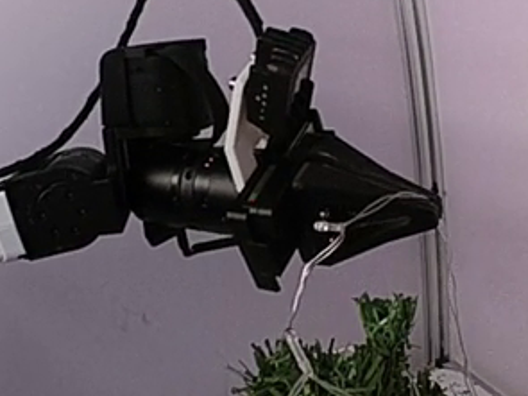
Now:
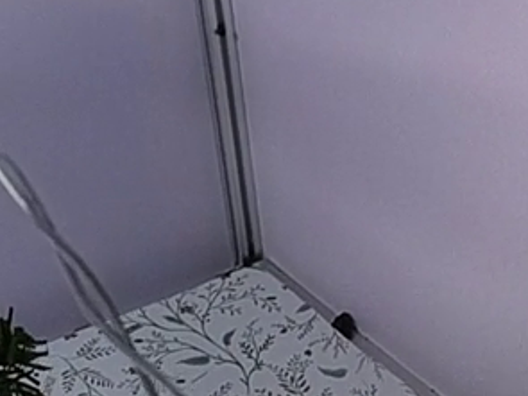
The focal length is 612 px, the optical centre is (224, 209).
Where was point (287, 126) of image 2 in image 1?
[486, 266]
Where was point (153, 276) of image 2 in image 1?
hidden
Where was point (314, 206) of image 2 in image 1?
[503, 325]
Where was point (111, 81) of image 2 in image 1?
hidden
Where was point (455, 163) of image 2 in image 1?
out of view
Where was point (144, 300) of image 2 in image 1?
hidden
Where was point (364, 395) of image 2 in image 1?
out of view
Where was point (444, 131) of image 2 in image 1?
out of view
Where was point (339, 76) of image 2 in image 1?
out of view
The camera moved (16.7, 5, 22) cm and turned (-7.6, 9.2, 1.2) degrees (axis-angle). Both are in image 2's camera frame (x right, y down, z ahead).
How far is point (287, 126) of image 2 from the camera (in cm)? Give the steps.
Same point in image 1: (486, 266)
Lens distortion: too large to triangulate
Depth by eye: about 62.3 cm
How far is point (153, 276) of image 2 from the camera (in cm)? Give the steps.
Same point in image 1: hidden, so can't triangulate
Depth by eye: about 75.8 cm
